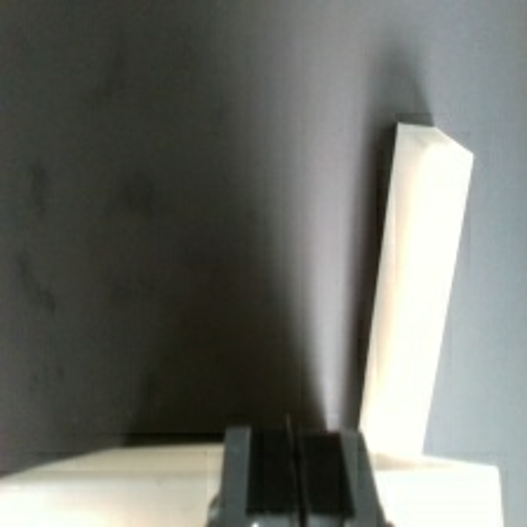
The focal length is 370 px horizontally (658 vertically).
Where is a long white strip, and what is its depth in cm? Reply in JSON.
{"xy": [431, 172], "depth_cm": 16.0}
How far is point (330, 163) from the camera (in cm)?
18.4
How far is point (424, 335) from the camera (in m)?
0.178
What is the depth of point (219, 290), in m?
0.191
